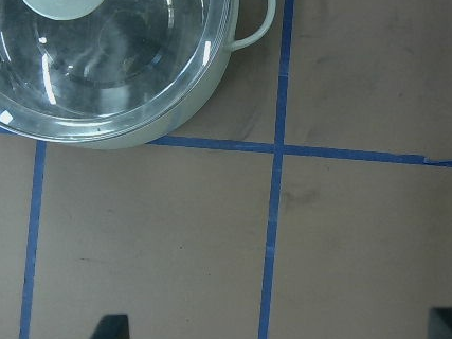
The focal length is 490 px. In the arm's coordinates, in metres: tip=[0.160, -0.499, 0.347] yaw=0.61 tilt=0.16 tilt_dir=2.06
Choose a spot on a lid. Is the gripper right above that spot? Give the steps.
Lid: pixel (72, 2)
Where the gripper would land: (245, 218)
Gap right in the image ≈ -0.122 m
Gap up in the image ≈ 0.166 m
Image right, in the arm's axes = (cos(yaw), sin(yaw)) = (cos(0.61), sin(0.61)) = (0.820, 0.573)
Image up, in the arm's axes = (-sin(yaw), cos(yaw)) = (-0.573, 0.820)
Move = gap right × image right + gap up × image up = -0.122 × (0.820, 0.573) + 0.166 × (-0.573, 0.820) = (-0.195, 0.066) m
Goal = tip + move = (0.160, -0.499) + (-0.195, 0.066) = (-0.035, -0.433) m
Length of the move = √((-0.195)² + 0.066²) = 0.206 m
Lined up (within 0.02 m)? 0.206 ≥ 0.02, so no
